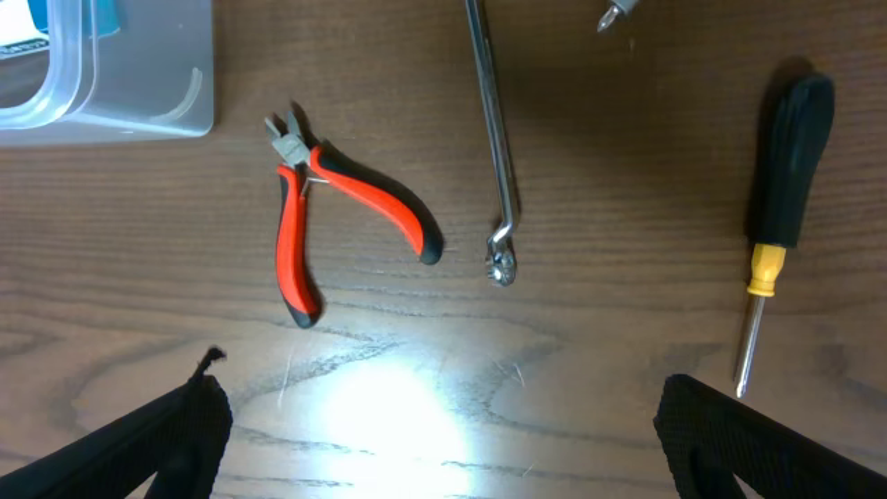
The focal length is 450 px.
1. Would a gripper starting at the left edge of the image have more or less risk of hitting the black-and-yellow screwdriver at (798, 129) than one at the right edge?
less
2. Were the black-and-yellow screwdriver at (798, 129) and the pliers at (374, 189) swapped, would the camera then see the pliers at (374, 189) to the right or left of the black-and-yellow screwdriver at (798, 129)?
right
